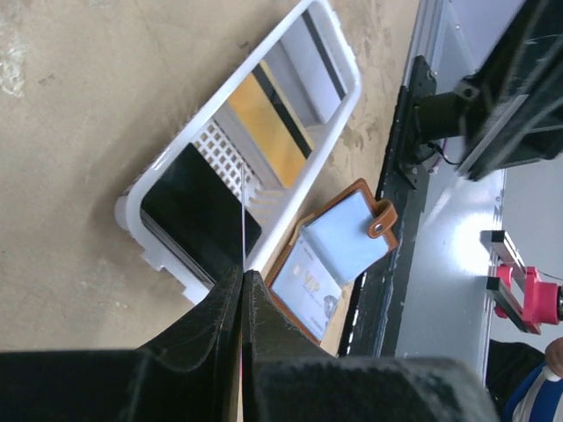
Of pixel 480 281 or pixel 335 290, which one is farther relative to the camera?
pixel 480 281

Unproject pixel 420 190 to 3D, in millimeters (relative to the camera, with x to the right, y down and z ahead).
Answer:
(205, -31, 570)

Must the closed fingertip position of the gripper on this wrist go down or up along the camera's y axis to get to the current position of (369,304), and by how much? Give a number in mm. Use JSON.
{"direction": "down", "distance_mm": 87}

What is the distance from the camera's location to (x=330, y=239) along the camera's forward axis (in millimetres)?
370

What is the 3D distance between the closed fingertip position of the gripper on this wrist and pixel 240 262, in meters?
0.111

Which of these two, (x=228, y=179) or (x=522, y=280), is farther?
(x=522, y=280)

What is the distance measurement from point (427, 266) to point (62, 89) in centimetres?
54.1

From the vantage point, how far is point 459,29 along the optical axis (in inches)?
29.11

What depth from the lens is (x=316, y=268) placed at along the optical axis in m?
0.368

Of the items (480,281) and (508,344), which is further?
(508,344)

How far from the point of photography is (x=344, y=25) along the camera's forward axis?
0.434 meters

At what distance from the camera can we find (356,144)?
451mm

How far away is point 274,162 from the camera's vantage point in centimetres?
28.7

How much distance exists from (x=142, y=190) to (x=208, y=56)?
5.44 inches

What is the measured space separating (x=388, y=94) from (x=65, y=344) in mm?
471

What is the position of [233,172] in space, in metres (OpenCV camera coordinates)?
(-0.038, -0.030, 0.296)

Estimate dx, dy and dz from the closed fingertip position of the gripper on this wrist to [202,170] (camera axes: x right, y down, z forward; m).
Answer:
(-0.035, -0.051, 0.090)

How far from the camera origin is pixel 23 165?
0.190 meters

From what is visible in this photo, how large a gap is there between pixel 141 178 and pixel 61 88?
0.071 meters

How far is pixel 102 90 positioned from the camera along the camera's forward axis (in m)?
0.222

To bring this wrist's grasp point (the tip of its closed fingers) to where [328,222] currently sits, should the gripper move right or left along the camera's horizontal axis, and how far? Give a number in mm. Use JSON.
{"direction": "right", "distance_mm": 59}

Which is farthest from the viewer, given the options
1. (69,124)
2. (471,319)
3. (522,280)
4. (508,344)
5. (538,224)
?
(538,224)

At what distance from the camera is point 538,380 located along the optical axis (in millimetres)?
1022

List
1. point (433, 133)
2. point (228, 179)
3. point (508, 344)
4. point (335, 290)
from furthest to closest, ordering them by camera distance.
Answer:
point (508, 344) > point (433, 133) > point (335, 290) > point (228, 179)

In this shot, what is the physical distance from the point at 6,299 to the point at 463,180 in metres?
0.737

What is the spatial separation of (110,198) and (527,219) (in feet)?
9.226

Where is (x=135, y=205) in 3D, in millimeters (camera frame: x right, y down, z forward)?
(-76, -3, 195)
